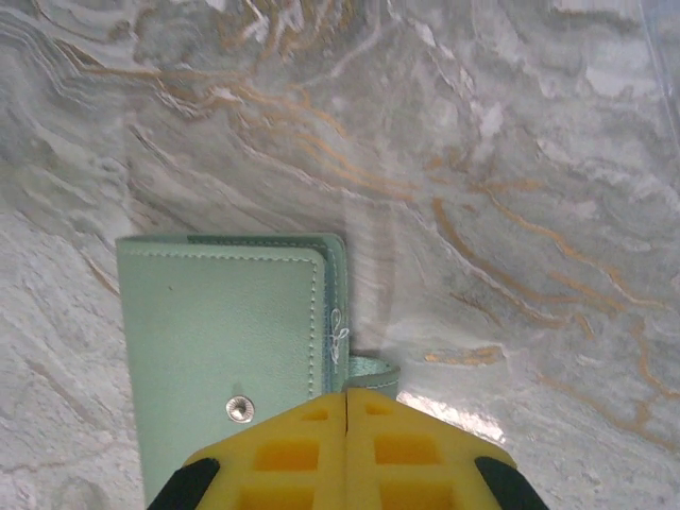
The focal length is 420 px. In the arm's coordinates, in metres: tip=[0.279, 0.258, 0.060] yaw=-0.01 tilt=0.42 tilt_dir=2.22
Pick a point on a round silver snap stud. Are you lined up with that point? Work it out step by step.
Round silver snap stud: at (240, 406)
Spot straight below the gripper: (381, 347)
Gap right in the picture ~ -0.043 m
Gap up in the picture ~ -0.016 m
Picture right, in the arm's axes = (cos(yaw), sin(yaw)) = (cos(-0.01), sin(-0.01)) = (1.000, -0.010)
Picture up, in the arm's axes = (-sin(yaw), cos(yaw)) = (0.010, 1.000)
Move = gap right * picture right + gap up * picture up = -0.043 * (1.000, -0.010) + (-0.016) * (0.010, 1.000) = (-0.043, -0.016) m
Target = tip + move = (0.279, 0.258) + (-0.043, -0.016) = (0.236, 0.242) m
Length of the move = sqrt((-0.043)**2 + (-0.016)**2) = 0.046 m
Lined up (within 0.02 m)? 0.046 >= 0.02, so no
